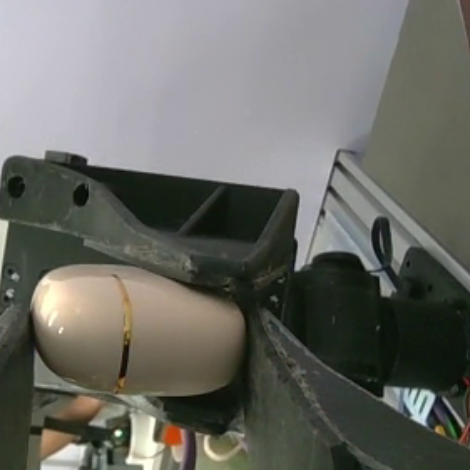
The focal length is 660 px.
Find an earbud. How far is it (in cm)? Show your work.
Location: (119, 330)
Endpoints: (134, 394), (141, 270)
Apparent span = √((141 - 134)² + (394 - 270)²) = 124 px
Physical span ≈ 2.5 cm
Depth = focal length · physical span / apparent span = 660 · 2.5 / 124 = 13.3 cm
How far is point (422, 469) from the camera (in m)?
0.065
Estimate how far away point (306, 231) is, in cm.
76.2
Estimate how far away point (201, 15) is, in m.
0.645
